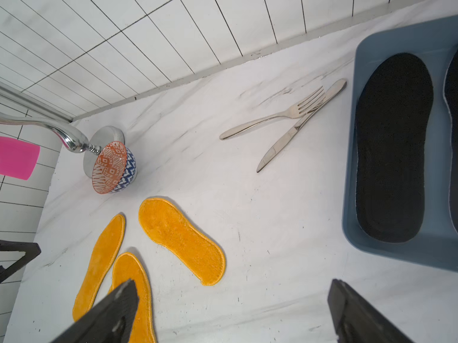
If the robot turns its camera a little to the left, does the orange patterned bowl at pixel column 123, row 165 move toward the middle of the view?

yes

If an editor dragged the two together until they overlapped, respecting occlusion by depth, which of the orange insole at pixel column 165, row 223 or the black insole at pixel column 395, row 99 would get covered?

the orange insole

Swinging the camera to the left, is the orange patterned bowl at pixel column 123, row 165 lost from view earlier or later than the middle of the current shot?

later

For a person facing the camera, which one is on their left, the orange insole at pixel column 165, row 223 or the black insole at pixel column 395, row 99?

the black insole

